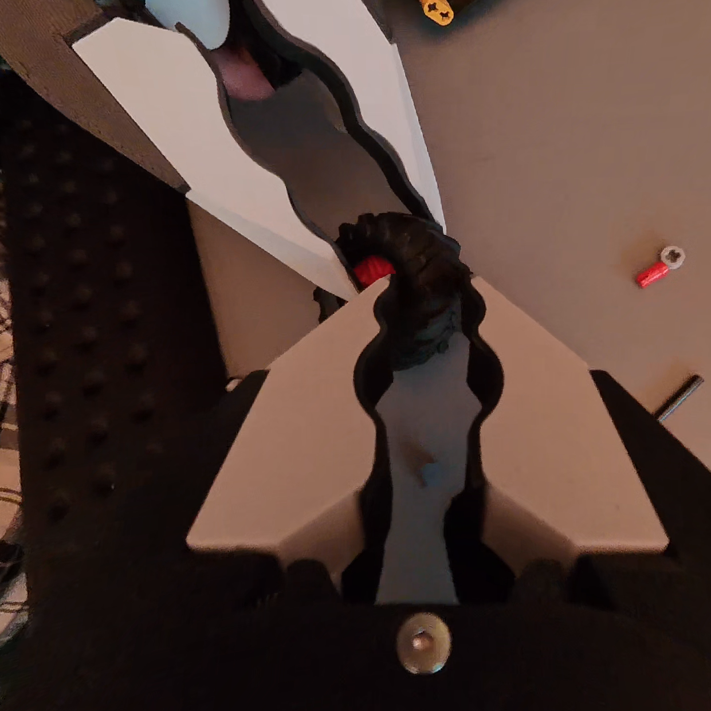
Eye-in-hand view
(1) Estimate the distance from the camera to the point at (597, 99). In centimeters, please. Tell me briefly.
Solution: Maybe 16.7 centimetres.
(2) What distance separates the wheel at (415, 256) from the camera in centimeters? Answer in a sentence.
Solution: That's 14.2 centimetres.
(3) Tell me the distance between the point at (647, 27) and the point at (412, 559). In centimeters, please. Tell me briefly.
Solution: Estimated: 22.6 centimetres.
(4) At what distance from the camera does the point at (288, 152) appear in centimeters? Answer in a sentence.
Solution: It's roughly 23.0 centimetres from the lens.
(5) How far from the camera would you say the point at (412, 559) is in centimeters? Answer in a sentence.
Solution: I'd estimate 16.6 centimetres.
(6) Answer this for the image: the point at (289, 556) closer to the camera than the point at (425, 507)?
Solution: yes
(7) distance camera the point at (647, 27)
In centimeters, please. Tell me briefly.
Solution: 16.3 centimetres or so.
